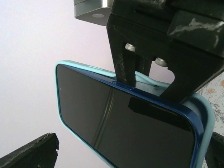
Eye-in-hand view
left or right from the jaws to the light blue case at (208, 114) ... right
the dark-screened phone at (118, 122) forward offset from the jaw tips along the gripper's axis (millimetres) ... 15
